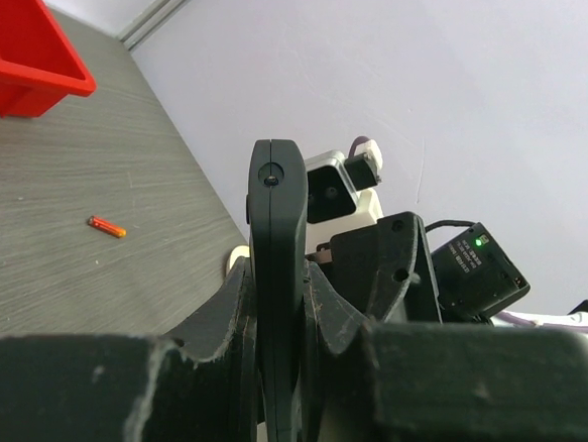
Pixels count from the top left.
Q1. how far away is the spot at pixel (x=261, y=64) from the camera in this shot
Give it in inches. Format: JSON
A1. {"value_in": 29.7}

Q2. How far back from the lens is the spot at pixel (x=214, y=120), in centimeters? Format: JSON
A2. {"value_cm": 78.1}

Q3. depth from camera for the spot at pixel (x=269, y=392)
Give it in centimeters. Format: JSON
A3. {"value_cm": 11.6}

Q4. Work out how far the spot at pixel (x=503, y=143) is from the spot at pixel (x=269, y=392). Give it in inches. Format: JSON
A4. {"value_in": 27.9}

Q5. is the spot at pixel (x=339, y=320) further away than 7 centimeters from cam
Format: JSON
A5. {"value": true}

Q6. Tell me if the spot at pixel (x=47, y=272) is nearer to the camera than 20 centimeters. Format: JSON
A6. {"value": false}

